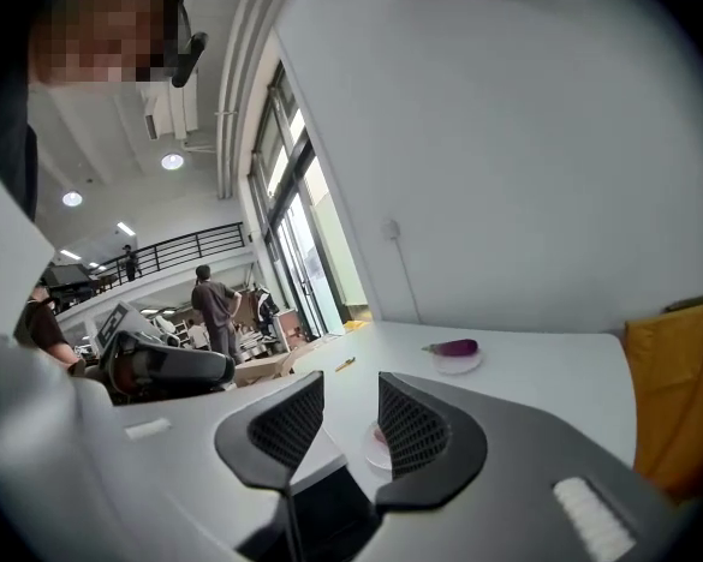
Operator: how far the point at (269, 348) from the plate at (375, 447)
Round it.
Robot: Roughly 3.7 meters
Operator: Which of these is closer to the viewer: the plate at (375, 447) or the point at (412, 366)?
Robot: The plate at (375, 447)
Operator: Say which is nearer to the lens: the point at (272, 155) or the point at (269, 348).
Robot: The point at (272, 155)
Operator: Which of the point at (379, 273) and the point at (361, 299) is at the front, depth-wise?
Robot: The point at (379, 273)
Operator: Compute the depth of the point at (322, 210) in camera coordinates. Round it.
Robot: Roughly 1.9 meters
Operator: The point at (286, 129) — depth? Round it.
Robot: Roughly 1.9 meters
